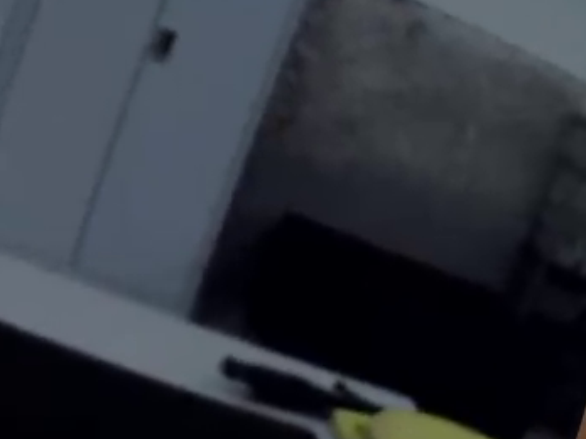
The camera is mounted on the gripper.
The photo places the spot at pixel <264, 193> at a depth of 4.17 metres.
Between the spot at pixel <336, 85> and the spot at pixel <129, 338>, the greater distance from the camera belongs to the spot at pixel <336, 85>.
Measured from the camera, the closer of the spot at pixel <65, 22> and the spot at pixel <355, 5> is the spot at pixel <65, 22>.
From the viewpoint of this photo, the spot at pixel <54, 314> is 1.00 metres away.
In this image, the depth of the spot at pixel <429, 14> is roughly 4.03 metres.
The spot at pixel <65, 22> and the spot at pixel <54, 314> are 2.69 metres apart.
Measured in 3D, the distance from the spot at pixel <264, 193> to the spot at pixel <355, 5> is 0.94 metres.
